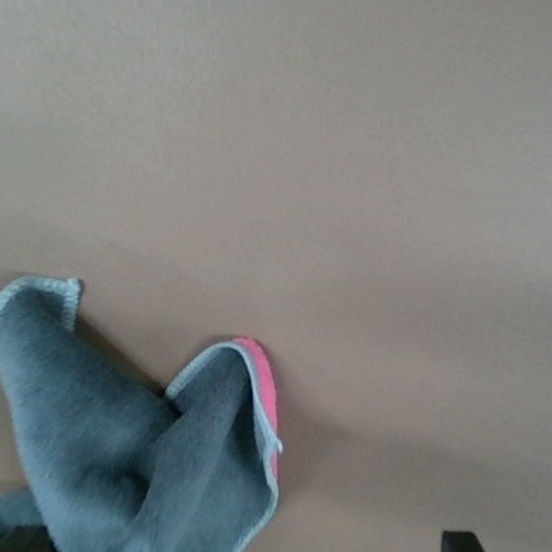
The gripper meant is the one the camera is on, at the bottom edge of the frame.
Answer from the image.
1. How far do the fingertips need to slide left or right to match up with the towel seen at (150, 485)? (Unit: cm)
5.0 cm left.
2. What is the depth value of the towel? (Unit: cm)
Approx. 28.5 cm.
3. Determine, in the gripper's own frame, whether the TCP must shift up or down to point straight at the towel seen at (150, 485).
Down.
